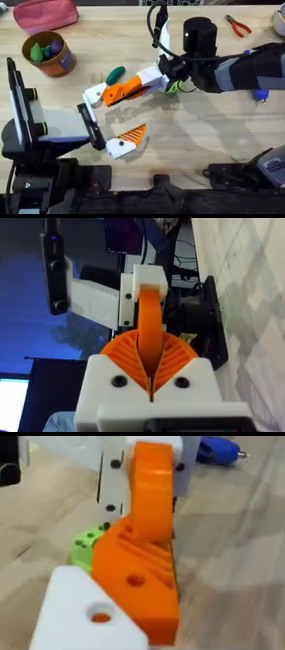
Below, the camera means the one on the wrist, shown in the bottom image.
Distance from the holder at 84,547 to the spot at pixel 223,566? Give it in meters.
That's roughly 0.166 meters.
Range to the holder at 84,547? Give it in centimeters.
Close to 41.3 centimeters.
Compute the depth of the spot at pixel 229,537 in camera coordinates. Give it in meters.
Close to 0.466 meters.
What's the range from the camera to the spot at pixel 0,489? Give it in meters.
It's roughly 0.554 meters from the lens.
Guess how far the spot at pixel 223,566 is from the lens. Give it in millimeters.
Approximately 423 millimeters.
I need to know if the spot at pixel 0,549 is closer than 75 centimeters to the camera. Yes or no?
yes
